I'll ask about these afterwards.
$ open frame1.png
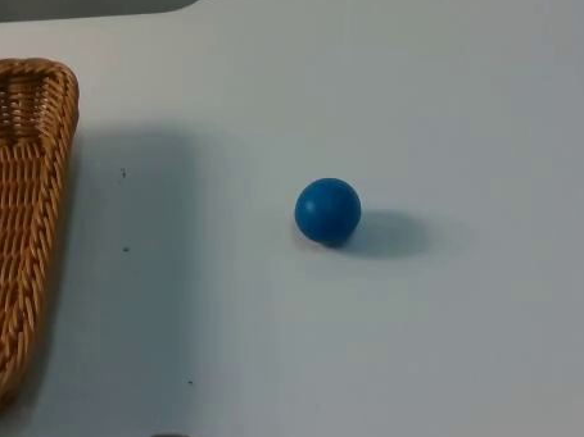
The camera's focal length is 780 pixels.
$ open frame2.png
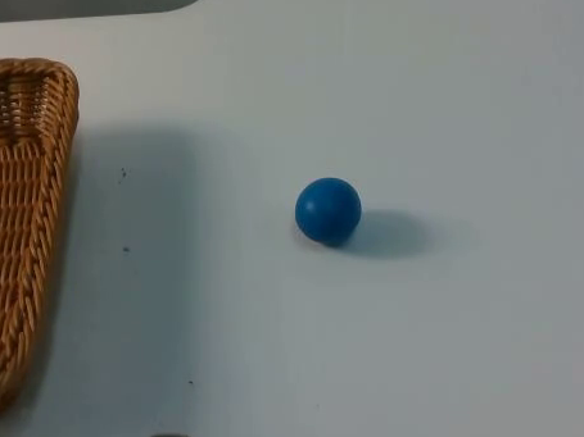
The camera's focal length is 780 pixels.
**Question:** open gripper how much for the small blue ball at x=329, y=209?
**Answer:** About 42 millimeters

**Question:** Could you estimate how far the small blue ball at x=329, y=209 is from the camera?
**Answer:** About 485 millimeters

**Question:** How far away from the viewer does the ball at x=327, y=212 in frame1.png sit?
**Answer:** About 485 millimeters

